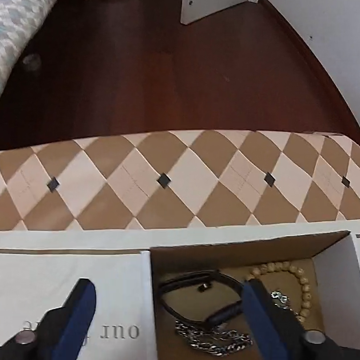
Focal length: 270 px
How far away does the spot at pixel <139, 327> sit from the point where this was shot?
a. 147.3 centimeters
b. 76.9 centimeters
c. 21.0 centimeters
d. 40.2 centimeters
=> c.
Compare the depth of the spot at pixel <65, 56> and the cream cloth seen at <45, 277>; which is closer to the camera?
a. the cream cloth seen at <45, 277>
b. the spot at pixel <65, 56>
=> a.
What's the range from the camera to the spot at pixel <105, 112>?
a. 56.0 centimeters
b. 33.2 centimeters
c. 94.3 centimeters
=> c.
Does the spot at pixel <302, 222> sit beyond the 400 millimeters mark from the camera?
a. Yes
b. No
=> b.
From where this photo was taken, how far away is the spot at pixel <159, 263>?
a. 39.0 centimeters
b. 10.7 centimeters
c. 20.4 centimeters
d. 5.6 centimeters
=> c.
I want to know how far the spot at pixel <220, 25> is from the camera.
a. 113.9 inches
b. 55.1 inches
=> b.
